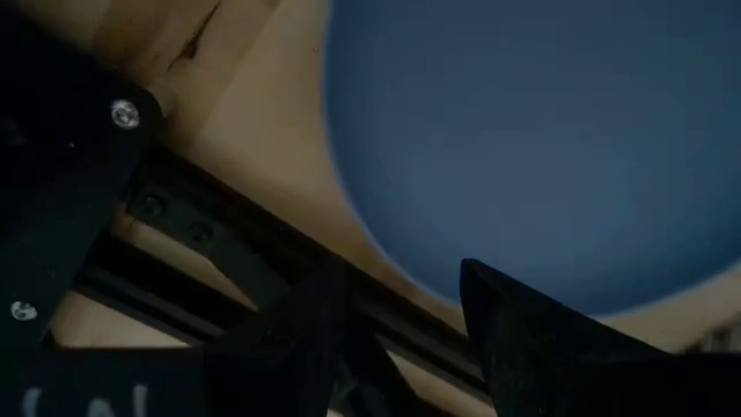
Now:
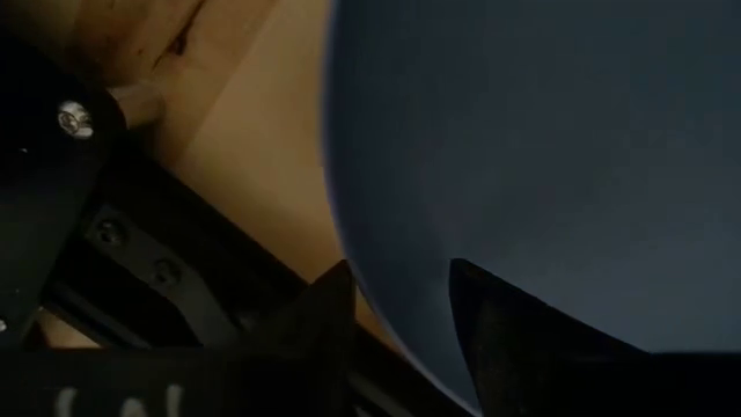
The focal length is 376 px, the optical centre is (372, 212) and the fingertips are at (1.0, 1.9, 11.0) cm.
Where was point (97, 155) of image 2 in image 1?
[138, 143]
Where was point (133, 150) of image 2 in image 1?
[153, 138]
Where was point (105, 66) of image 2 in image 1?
[125, 71]
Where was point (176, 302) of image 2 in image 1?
[210, 257]
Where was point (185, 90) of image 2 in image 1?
[195, 89]
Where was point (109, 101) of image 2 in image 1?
[147, 98]
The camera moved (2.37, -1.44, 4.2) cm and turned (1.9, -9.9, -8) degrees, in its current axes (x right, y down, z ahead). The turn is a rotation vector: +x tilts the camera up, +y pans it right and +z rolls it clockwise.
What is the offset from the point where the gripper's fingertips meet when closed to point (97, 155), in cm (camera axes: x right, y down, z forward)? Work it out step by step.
In image 1: (138, 143)
Lens distortion: small
Corrected for the turn = (138, 143) rotated by (-1.9, 9.9, 8) degrees = (231, 136)
Parallax in x = 231 - 97 = 134 px
Pixels from centre = 231 - 372 = -141 px
Depth = (focal length * move right - pixels from centre * move ahead) / parallax = (376 * 2.37 - (-141) * 4.2) / 134 = (891.12 - (-592.2)) / 134 = 1483.32 / 134 = 11.1 cm
Right of the camera ~ -8.3 cm
Down from the camera ~ -1.7 cm
From the fingertips = (right, down, depth) - fingertips = (-8.3, -1.7, 11.1) - (1.0, 1.9, 11.0) = (-9.3, -3.6, 0.1) cm
Would the fingertips close on that exact spot? no
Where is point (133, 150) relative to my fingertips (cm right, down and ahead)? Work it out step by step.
In image 1: (153, 138)
Lens distortion: small
Corrected for the turn = (153, 138) rotated by (-1.9, 9.9, 8) degrees = (244, 133)
Parallax in x = 244 - 133 = 111 px
Pixels from centre = 244 - 372 = -128 px
Depth = (focal length * move right - pixels from centre * move ahead) / parallax = (376 * 2.37 - (-128) * 4.2) / 111 = (891.12 - (-537.6)) / 111 = 1428.72 / 111 = 12.9 cm
Right of the camera = (x - centre x) * depth / focal length = (133 - 372) * 12.9 / 376 = -8.2 cm
Down from the camera = (y - centre y) * depth / focal length = (150 - 212) * 12.9 / 376 = -2.1 cm
From the fingertips = (right, down, depth) - fingertips = (-8.2, -2.1, 12.9) - (1.0, 1.9, 11.0) = (-9.2, -4.0, 1.9) cm
Would the fingertips close on that exact spot? no
